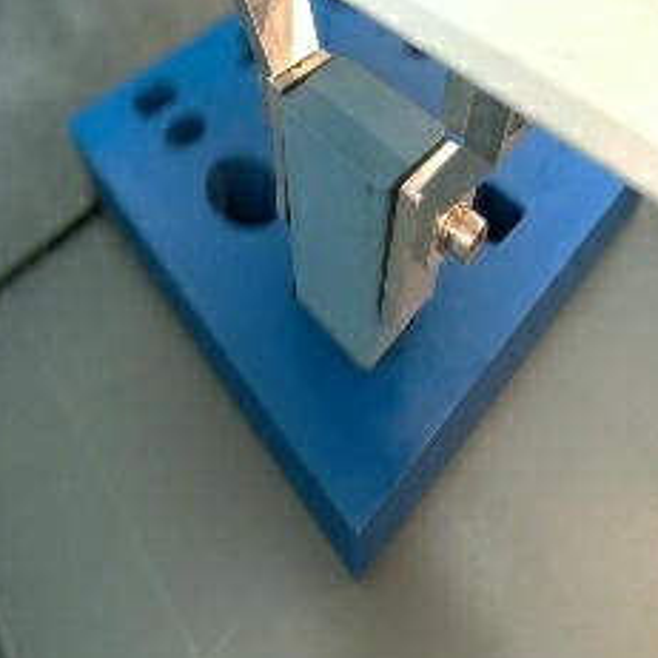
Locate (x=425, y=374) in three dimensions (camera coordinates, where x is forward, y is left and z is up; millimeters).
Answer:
(161, -35, -12)

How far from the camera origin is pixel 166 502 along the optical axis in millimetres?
194

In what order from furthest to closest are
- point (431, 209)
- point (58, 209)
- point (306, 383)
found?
point (58, 209) → point (306, 383) → point (431, 209)

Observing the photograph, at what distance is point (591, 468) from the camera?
19.0 cm

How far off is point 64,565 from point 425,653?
0.150m

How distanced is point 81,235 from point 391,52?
0.208 meters

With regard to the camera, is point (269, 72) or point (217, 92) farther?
point (217, 92)

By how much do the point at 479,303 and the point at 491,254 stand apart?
0.066ft

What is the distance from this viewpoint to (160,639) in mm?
169

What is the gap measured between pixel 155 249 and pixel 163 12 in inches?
6.81

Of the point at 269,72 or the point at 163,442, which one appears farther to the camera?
the point at 163,442

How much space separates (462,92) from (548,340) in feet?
0.486

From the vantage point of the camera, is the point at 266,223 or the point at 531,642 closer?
the point at 531,642

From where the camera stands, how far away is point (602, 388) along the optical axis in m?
0.207

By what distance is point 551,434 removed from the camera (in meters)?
0.198

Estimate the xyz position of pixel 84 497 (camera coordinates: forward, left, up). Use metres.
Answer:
(0.197, 0.111, -0.057)

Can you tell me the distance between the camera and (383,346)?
157 millimetres

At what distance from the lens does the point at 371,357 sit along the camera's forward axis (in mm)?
154

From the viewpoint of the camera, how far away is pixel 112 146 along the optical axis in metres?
0.227

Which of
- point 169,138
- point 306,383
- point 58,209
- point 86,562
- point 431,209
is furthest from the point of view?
point 58,209

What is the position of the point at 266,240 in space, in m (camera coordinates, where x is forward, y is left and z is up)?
(0.193, 0.027, 0.029)

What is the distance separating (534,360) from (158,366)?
187 mm

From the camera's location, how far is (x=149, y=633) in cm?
17.1
